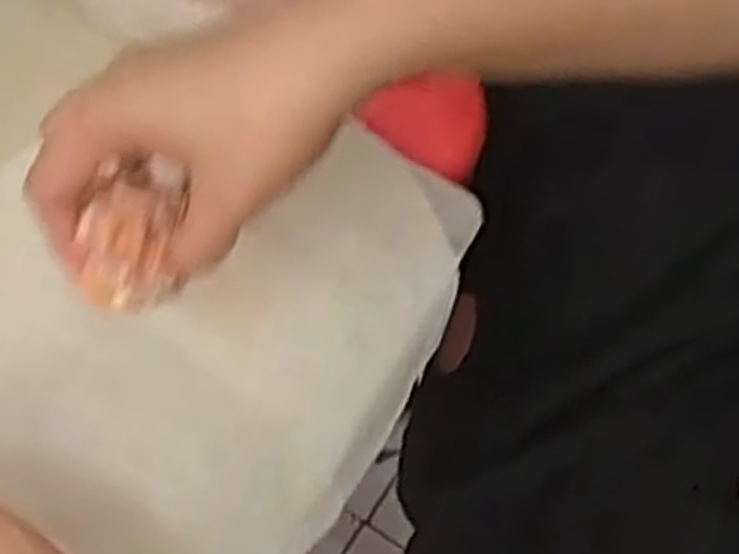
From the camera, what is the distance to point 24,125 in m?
0.577

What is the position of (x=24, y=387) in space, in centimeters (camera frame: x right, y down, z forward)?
(-16.9, 5.4, 52.1)

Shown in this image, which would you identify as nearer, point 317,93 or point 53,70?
point 317,93

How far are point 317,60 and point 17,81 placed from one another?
0.274 m

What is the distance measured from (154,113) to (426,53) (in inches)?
3.78

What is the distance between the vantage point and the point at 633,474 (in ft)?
1.575

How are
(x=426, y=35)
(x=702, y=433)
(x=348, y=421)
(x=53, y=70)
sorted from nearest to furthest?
(x=426, y=35), (x=702, y=433), (x=348, y=421), (x=53, y=70)

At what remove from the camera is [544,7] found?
372 mm

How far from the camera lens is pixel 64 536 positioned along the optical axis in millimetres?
489

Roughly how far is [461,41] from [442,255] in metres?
0.176

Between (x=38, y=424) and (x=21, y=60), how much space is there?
0.205 m

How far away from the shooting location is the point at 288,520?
19.45 inches

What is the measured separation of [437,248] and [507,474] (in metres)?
0.123

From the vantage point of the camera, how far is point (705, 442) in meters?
0.450

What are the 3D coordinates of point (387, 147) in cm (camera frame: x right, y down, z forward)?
(0.9, -6.5, 55.7)

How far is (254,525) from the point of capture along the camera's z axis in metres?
0.496

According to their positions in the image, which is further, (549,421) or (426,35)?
(549,421)

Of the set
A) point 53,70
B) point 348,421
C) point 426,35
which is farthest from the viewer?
point 53,70

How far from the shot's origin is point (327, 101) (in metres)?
0.378

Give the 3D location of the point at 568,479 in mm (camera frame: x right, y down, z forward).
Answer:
(93, 96, 518)

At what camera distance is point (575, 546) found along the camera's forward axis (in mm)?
488

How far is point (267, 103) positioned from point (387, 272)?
0.178 metres
